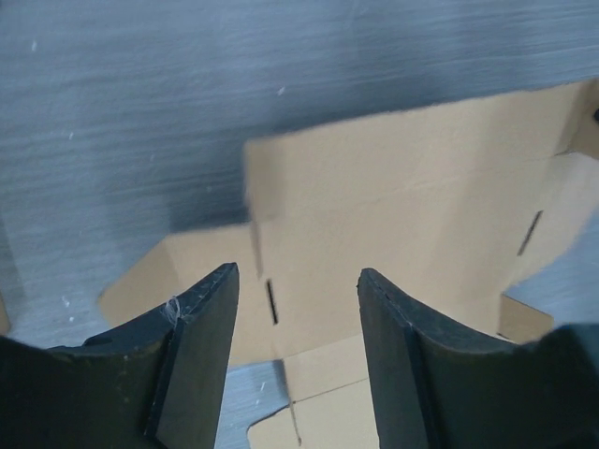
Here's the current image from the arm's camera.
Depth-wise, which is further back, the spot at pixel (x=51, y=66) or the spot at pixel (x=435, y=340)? spot at pixel (x=51, y=66)
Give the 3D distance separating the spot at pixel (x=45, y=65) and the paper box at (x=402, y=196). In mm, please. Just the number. 303
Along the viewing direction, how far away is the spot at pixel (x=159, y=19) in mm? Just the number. 308
